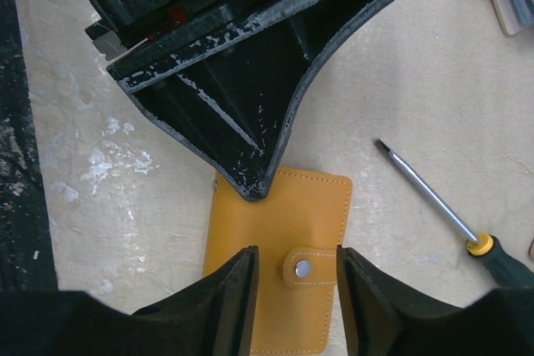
the screwdriver lateral position vs fingertips - Right by 143 mm.
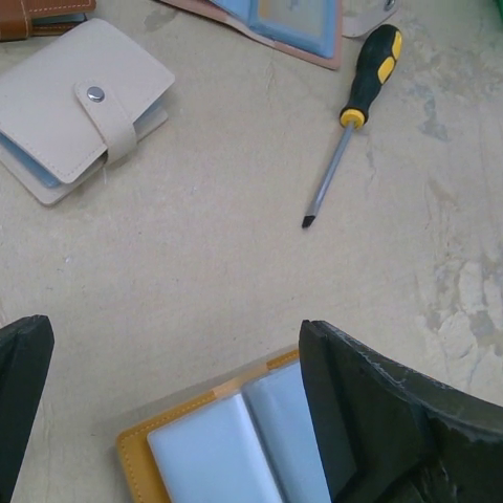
the screwdriver lateral position vs fingertips - Right by 152 mm.
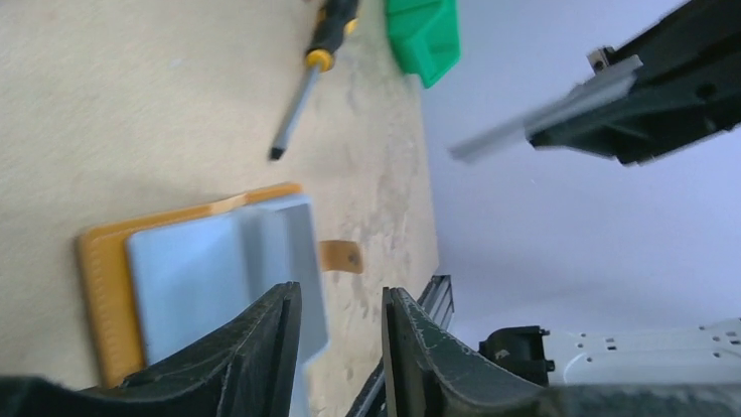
the screwdriver lateral position vs fingertips - Left by 11 mm.
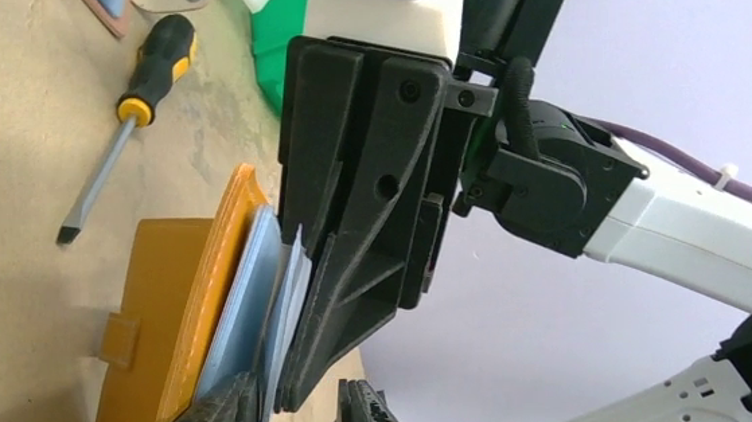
the screwdriver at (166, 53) lateral position vs fingertips - Left by 86 mm.
